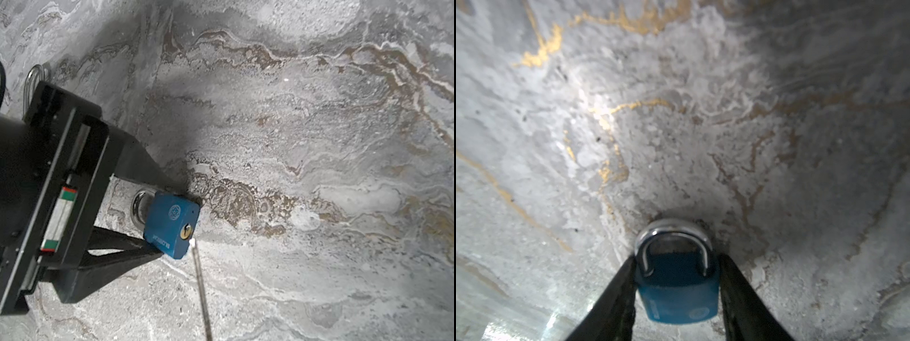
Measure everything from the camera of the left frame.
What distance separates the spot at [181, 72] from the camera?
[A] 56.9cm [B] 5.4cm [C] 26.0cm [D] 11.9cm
C

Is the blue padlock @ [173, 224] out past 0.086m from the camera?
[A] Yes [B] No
A

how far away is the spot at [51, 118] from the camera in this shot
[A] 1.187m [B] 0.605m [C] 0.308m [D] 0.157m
D

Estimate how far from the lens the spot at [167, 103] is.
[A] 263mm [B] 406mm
A

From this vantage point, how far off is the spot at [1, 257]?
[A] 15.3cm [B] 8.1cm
A

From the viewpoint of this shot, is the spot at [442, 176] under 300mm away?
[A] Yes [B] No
A

